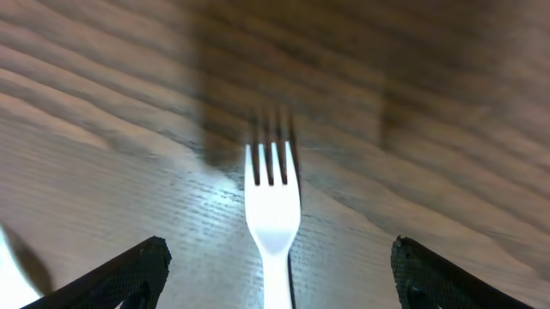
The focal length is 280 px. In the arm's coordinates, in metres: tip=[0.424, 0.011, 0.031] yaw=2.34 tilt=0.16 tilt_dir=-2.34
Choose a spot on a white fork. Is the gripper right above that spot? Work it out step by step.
White fork: pixel (271, 201)
Spot straight below the gripper: (275, 206)
Offset right in the picture: about -0.001 m
Offset up in the picture: about 0.002 m
Picture right, in the arm's axes = (cos(yaw), sin(yaw)) = (cos(2.34), sin(2.34)) = (-0.696, 0.718)
Picture up, in the arm's axes = (-sin(yaw), cos(yaw)) = (-0.718, -0.696)
Move = offset right * picture right + offset up * picture up = -0.001 * (-0.696, 0.718) + 0.002 * (-0.718, -0.696) = (-0.001, -0.002) m
Target = tip + move = (0.424, 0.011) + (-0.001, -0.002) = (0.423, 0.009) m
Distance to move = sqrt((-0.001)^2 + (-0.002)^2) = 0.002 m
Lined up (within 0.02 m)? 0.002 < 0.02, so yes
